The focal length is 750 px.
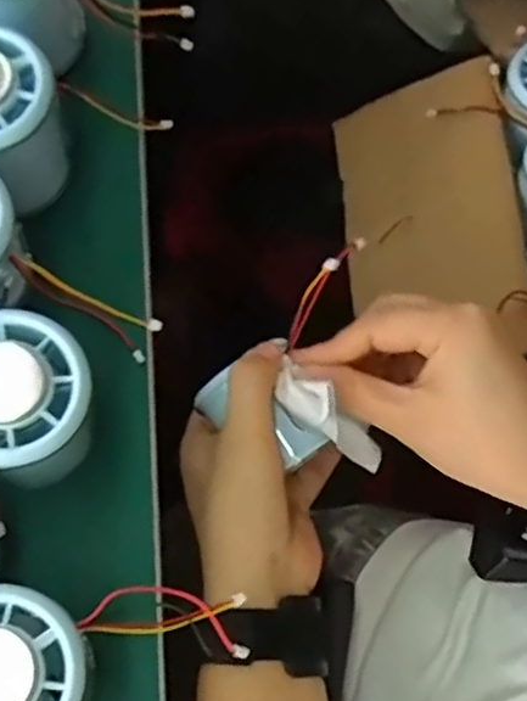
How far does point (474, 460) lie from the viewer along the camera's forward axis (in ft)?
1.095

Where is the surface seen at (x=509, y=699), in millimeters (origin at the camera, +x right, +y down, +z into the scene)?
(119, 169, 353)

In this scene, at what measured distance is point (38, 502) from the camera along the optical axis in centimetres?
30.5

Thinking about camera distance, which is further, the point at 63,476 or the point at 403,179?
the point at 403,179

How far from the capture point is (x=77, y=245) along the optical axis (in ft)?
1.218

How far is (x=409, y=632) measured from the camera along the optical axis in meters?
0.397

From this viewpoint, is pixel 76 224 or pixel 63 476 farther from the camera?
pixel 76 224

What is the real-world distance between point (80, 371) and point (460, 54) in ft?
1.648

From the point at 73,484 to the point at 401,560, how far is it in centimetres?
20.0

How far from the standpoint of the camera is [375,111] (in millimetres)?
515

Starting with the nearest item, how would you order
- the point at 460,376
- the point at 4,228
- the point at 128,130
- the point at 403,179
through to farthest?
the point at 4,228
the point at 460,376
the point at 128,130
the point at 403,179

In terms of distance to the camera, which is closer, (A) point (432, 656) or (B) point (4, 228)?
(B) point (4, 228)

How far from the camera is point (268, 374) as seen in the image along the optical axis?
34.7 centimetres

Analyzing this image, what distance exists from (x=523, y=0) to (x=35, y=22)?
39.2cm

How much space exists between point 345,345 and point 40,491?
15.2 cm

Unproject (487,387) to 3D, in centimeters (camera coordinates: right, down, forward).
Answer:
(9.6, 1.7, 33.0)

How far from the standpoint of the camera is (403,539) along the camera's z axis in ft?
1.401

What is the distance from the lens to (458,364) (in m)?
0.331

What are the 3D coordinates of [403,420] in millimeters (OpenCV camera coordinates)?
(63, 32, 342)

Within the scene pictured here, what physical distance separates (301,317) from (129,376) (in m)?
0.086

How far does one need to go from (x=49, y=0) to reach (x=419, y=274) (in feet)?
0.795

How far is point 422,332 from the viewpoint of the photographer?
0.338m

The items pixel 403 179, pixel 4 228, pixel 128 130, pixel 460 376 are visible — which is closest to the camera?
pixel 4 228
